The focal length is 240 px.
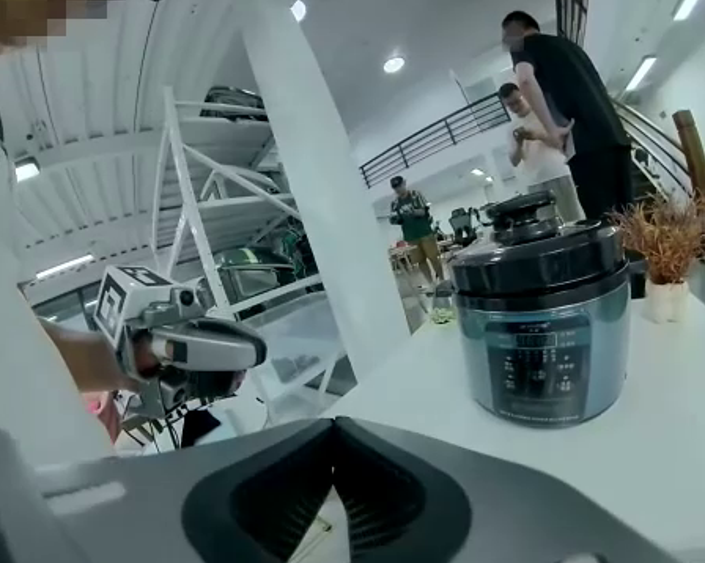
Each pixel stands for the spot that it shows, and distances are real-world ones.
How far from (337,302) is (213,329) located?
837 millimetres

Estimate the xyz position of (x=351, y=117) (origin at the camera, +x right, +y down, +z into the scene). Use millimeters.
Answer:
(24, -4703, 6192)

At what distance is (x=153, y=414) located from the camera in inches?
7.08

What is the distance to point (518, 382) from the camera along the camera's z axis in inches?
8.96

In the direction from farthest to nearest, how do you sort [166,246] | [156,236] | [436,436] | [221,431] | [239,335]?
[166,246]
[156,236]
[221,431]
[436,436]
[239,335]

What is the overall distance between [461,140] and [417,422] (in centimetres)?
669.2

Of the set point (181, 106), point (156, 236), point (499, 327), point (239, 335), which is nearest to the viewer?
point (239, 335)

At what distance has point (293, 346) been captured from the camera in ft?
3.452

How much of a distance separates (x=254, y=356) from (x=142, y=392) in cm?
14.9

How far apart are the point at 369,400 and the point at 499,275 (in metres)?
0.364

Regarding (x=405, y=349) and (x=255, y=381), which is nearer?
(x=405, y=349)

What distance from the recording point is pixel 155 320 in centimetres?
18.8

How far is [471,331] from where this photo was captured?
0.288m

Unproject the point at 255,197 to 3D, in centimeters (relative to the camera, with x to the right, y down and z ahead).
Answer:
(-42.6, -38.3, 99.6)

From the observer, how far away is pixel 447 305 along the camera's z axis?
0.724m

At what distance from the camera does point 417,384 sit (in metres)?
0.462

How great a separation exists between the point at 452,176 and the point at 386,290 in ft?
21.016

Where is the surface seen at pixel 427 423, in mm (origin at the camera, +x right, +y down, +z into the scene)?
(128, 234, 347)

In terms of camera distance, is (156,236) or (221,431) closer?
(221,431)

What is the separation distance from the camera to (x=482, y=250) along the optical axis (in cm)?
28.4

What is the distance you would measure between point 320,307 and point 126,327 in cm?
97.7

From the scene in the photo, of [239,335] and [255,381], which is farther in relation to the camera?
[255,381]

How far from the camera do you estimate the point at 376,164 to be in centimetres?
666.8
